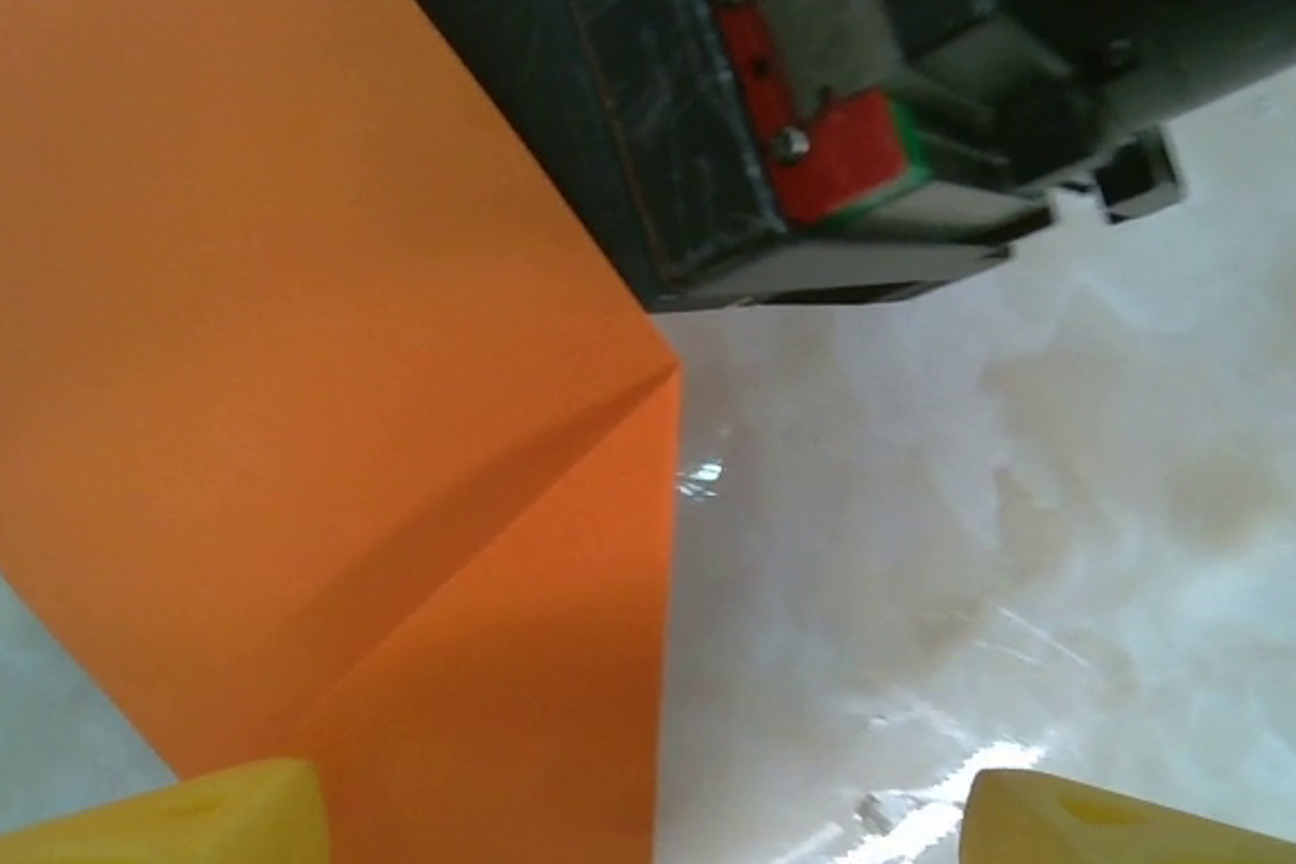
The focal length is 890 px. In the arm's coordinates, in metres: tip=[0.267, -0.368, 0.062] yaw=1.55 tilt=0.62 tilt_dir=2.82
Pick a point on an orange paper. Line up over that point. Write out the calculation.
Orange paper: at (304, 396)
Going straight down, the gripper lands at: (637, 797)
Error right in the image ~ -0.038 m
Error up in the image ~ 0.044 m
Image right, in the arm's axes = (cos(yaw), sin(yaw)) = (cos(1.55), sin(1.55)) = (0.021, 1.000)
Image up, in the arm's axes = (-sin(yaw), cos(yaw)) = (-1.000, 0.021)
Move = error right * image right + error up * image up = -0.038 * (0.021, 1.000) + 0.044 * (-1.000, 0.021) = (-0.045, -0.037) m
Target = tip + move = (0.267, -0.368) + (-0.045, -0.037) = (0.222, -0.405) m
Length of the move = sqrt((-0.045)**2 + (-0.037)**2) = 0.058 m
Lined up before the move (within 0.02 m)? 0.058 >= 0.02, so no
